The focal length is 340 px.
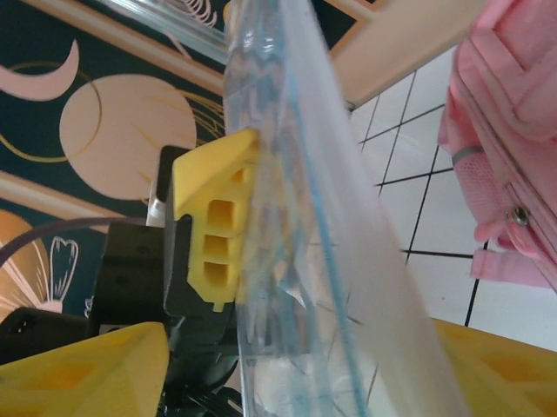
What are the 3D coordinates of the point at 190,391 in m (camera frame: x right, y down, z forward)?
(-0.043, 0.088, 0.168)

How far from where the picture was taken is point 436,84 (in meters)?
0.478

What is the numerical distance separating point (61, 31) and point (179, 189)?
724mm

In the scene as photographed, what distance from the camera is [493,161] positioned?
0.242 metres

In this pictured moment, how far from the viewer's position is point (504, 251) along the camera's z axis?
0.288m

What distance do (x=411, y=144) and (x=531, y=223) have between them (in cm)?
30.4

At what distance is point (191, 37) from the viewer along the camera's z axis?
705mm

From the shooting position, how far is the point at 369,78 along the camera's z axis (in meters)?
0.671

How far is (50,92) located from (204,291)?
69.0 centimetres

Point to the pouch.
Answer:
[332, 261]

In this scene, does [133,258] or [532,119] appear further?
[532,119]

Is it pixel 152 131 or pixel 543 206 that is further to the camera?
pixel 152 131

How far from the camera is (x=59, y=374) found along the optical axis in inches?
2.79

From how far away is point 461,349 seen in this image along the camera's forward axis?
2.77 inches

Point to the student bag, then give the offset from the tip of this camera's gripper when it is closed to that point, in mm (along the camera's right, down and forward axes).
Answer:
(510,113), offset (154, -101, 136)

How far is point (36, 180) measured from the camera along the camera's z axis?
0.620m

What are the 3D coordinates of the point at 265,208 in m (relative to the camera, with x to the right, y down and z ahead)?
(-0.004, -0.001, 0.120)

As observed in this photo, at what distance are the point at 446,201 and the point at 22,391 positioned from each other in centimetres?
39.2

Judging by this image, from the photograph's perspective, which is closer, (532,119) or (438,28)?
(532,119)
